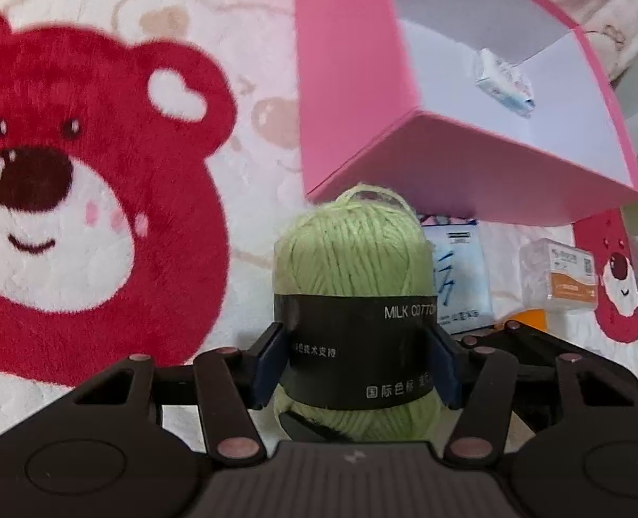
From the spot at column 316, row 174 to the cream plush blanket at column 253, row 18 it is 5 inches.
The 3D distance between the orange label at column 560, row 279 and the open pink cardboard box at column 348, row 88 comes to 9 inches.
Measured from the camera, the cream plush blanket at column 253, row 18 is 10 inches away.
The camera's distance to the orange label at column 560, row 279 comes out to 11 inches.
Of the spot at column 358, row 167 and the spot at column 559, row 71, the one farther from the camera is the spot at column 559, row 71.
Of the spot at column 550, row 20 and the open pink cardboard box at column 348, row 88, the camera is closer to the open pink cardboard box at column 348, row 88.
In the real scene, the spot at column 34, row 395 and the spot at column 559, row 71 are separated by 20 inches, point to point.
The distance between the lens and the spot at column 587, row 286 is 12 inches.
